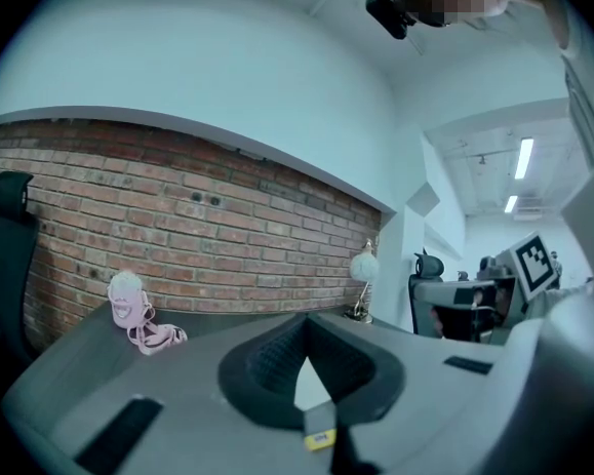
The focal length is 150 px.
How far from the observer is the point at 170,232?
48.4cm

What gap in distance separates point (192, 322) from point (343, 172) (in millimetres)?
879

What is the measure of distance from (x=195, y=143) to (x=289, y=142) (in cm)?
37.9

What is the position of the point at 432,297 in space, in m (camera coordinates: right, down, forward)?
(0.160, 0.072, 0.140)

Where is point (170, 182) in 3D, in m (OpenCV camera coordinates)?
(-0.471, -0.204, 0.475)

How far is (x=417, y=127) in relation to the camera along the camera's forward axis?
2.733ft

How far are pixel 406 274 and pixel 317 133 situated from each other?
100.7cm

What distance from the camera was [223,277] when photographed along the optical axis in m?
0.574

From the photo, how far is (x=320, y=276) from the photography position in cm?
80.1

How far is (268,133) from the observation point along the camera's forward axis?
0.514m

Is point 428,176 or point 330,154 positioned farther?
point 428,176

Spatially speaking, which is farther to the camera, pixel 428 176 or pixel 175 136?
pixel 428 176

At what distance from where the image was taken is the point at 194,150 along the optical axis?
507 millimetres

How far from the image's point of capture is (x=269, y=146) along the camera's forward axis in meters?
0.521

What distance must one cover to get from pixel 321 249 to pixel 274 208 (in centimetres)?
32.4

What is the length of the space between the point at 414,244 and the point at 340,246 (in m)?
0.612

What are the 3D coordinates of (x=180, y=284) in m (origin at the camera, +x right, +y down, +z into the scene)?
(-0.438, 0.175, 0.496)

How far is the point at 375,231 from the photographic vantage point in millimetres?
1040

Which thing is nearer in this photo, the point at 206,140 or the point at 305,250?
the point at 206,140

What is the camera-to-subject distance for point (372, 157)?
0.817m

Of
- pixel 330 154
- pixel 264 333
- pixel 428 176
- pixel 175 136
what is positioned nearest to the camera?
pixel 264 333

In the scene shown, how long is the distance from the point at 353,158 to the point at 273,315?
869 millimetres

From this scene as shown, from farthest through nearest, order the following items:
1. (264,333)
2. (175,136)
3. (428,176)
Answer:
(428,176), (175,136), (264,333)
